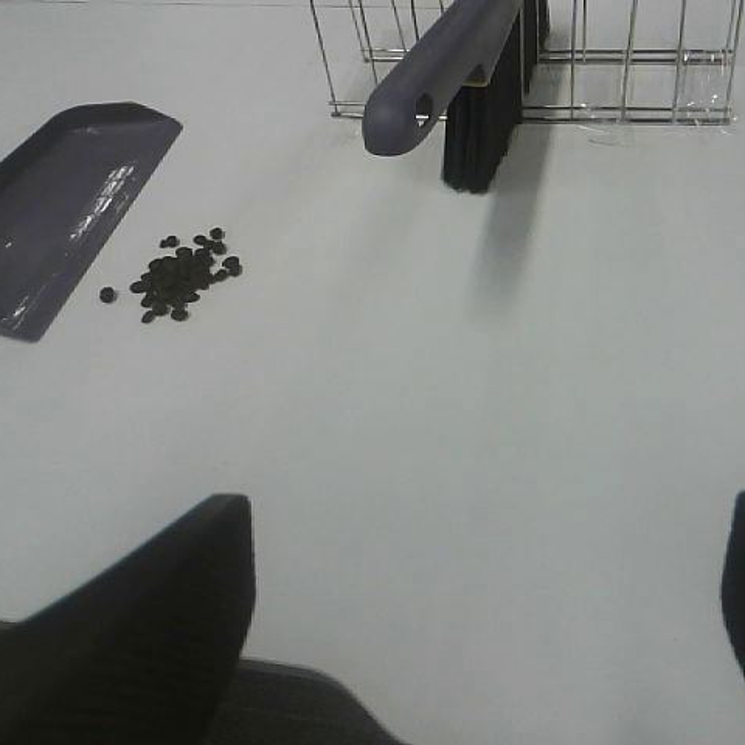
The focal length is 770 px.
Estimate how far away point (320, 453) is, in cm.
40.4
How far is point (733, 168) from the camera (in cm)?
52.4
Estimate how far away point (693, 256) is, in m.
0.475
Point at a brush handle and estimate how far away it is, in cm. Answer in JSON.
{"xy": [440, 70], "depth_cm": 37.6}
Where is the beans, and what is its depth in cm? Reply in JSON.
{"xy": [182, 280], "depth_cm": 49.0}
